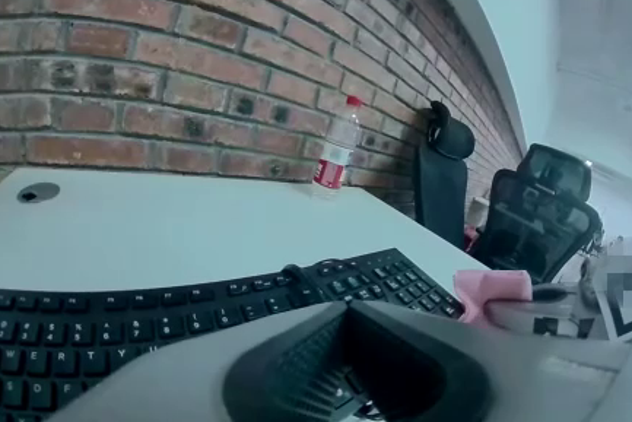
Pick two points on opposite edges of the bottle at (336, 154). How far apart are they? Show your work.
Actual size ≈ 21.2 cm
Opposite edges: (322, 196), (355, 98)
Size in pixels = √((355 - 322)² + (196 - 98)²) = 103 px
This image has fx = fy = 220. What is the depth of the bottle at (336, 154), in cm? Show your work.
Depth = focal length · actual size / size in pixels = 220 · 21.2 / 103 = 45.3 cm
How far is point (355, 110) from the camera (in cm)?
43.0
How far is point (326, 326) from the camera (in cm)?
8.5
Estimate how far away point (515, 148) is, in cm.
206.4
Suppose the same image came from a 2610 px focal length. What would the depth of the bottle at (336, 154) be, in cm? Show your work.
Depth = focal length · actual size / size in pixels = 2610 · 21.2 / 103 = 537.2 cm
